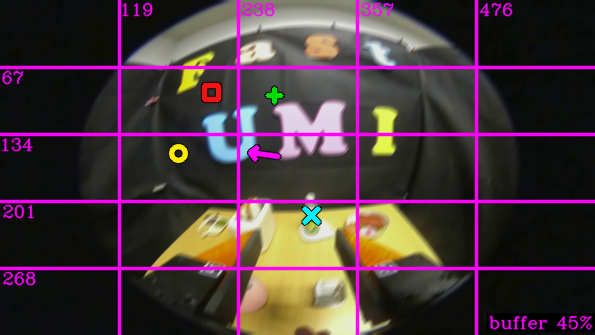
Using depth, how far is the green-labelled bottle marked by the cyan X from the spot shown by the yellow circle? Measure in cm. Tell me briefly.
The distance is about 94.2 cm.

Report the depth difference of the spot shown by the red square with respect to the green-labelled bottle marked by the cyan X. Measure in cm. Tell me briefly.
It's 9.4 cm deeper.

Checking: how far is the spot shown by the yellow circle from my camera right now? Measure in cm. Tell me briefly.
The spot shown by the yellow circle sits about 76.7 cm away.

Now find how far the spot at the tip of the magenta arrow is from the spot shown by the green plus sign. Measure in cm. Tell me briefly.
About 36.5 cm.

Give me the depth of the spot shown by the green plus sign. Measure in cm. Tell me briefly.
67.1 cm, roughly.

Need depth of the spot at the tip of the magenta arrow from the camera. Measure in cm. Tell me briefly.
Estimated at 76.9 cm.

